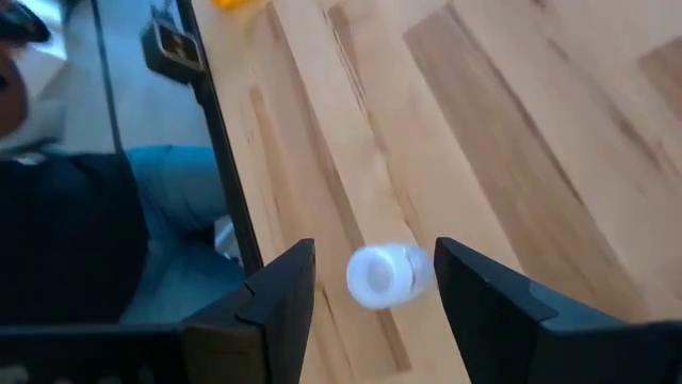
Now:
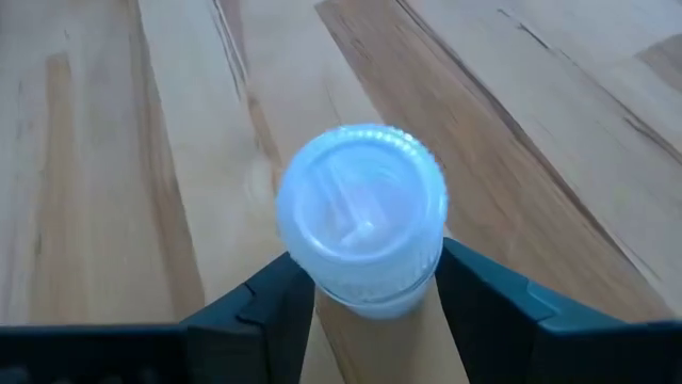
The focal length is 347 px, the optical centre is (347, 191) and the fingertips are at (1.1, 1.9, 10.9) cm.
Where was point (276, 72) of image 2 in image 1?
[381, 90]
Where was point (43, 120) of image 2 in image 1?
[257, 132]
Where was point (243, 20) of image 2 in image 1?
[356, 52]
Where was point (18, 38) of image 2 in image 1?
[229, 76]
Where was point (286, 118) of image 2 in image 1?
[390, 125]
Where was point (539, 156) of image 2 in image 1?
[547, 147]
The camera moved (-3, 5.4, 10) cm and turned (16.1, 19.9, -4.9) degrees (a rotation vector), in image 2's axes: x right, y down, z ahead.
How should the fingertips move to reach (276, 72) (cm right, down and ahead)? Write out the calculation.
In image 1: (381, 90)
Lens distortion: small
Without the rotation = (381, 90) rotated by (-16.1, -19.9, 4.9) degrees = (263, 188)
Disparity in y = 188 - 72 = 116 px
Pixels from centre = 188 - 191 = -3 px
Depth = (focal length * move down - pixels from centre * move ahead) / disparity = (347 * 5.4 - (-3) * 10) / 116 = (1873.8 - (-30)) / 116 = 1903.8 / 116 = 16.4 cm
Right of the camera = (x - centre x) * depth / focal length = (276 - 347) * 16.4 / 347 = -3.4 cm
Down from the camera = (y - centre y) * depth / focal length = (72 - 191) * 16.4 / 347 = -5.6 cm
Offset = (right, down, depth) - fingertips = (-3.4, -5.6, 16.4) - (1.1, 1.9, 10.9) = (-4.5, -7.5, 5.5) cm
Would closing now pinch that exact spot? no
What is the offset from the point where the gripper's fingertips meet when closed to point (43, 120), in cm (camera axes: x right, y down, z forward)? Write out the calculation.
In image 1: (257, 132)
Lens distortion: small
Without the rotation = (257, 132) rotated by (-16.1, -19.9, 4.9) degrees = (113, 215)
Disparity in y = 215 - 120 = 95 px
Pixels from centre = 215 - 191 = 24 px
Depth = (focal length * move down - pixels from centre * move ahead) / disparity = (347 * 5.4 - 24 * 10) / 95 = (1873.8 - 240) / 95 = 1633.8 / 95 = 17.2 cm
Right of the camera ≈ -15.4 cm
Down from the camera ≈ -3.6 cm
Offset = (right, down, depth) - fingertips = (-15.4, -3.6, 17.2) - (1.1, 1.9, 10.9) = (-16.5, -5.5, 6.3) cm
Would closing now pinch that exact spot? no
